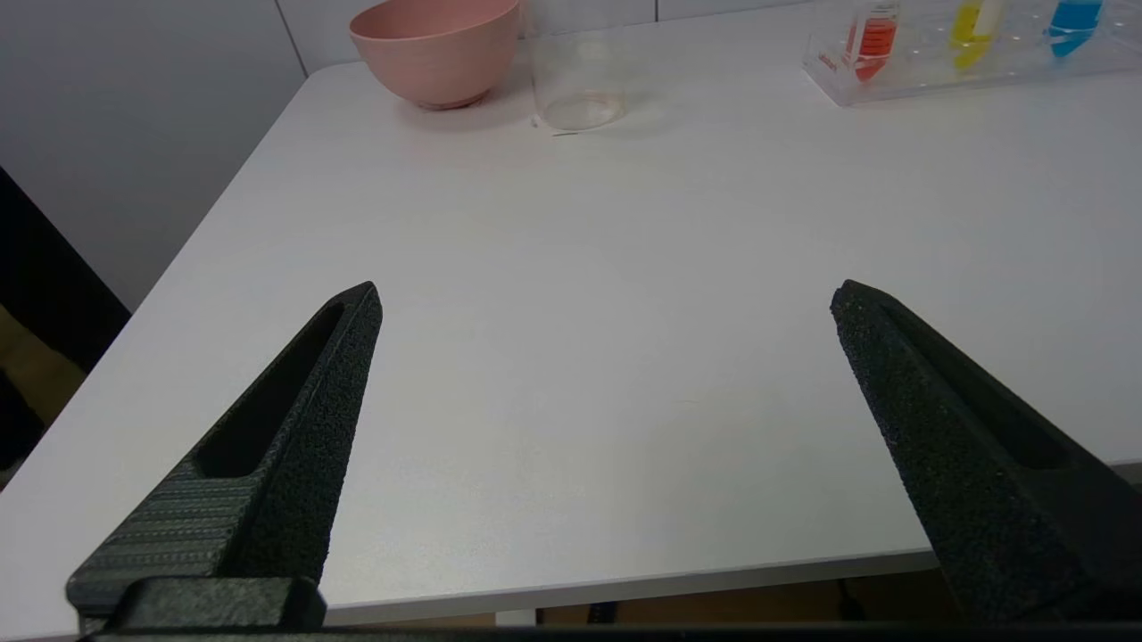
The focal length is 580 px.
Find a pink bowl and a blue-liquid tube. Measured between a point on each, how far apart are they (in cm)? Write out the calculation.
Pink bowl: at (434, 43), depth ≈ 44.6 cm
Blue-liquid tube: at (1072, 32), depth ≈ 41.4 cm
Difference across the image ≈ 46.9 cm
Depth difference = 44.6 - 41.4 = 3.2 cm
Total distance = sqrt(difference across the image^2 + depth difference^2) = sqrt(46.9^2 + 3.2^2) = 47.0 cm
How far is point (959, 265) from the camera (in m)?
0.301
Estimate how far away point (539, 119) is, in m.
0.473
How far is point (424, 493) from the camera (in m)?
0.245
